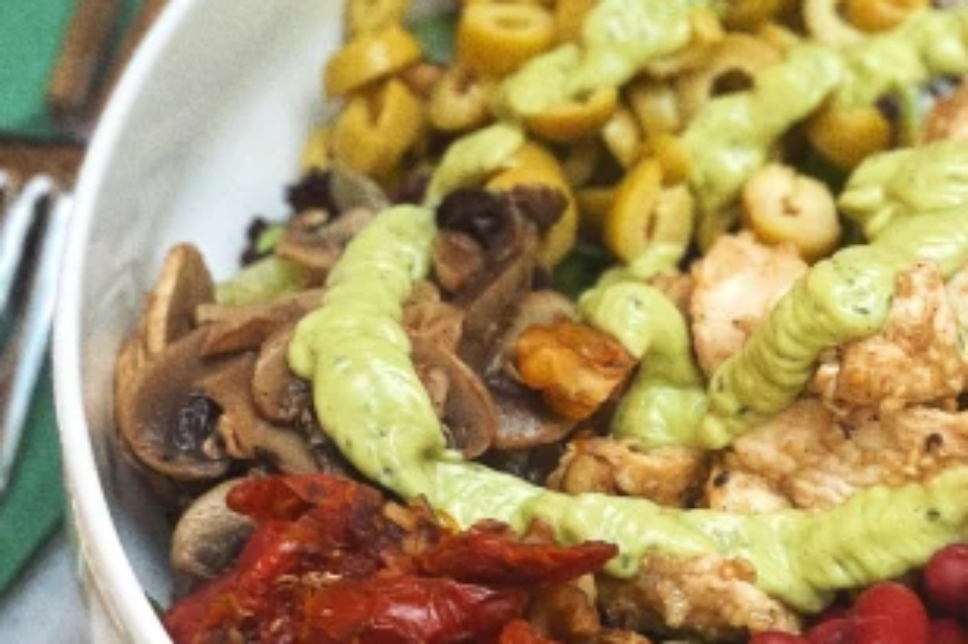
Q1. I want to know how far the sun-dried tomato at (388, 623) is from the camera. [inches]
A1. 16.1 inches

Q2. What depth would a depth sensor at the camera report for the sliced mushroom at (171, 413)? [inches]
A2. 17.7 inches

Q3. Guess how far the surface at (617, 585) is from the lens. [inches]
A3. 17.1 inches

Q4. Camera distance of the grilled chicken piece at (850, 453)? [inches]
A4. 17.6 inches

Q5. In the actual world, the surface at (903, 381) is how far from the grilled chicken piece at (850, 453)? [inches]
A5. 0.5 inches

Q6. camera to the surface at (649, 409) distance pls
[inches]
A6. 18.2 inches

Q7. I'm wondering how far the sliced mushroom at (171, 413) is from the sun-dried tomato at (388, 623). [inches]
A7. 2.2 inches

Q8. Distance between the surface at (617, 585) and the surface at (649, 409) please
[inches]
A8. 1.3 inches

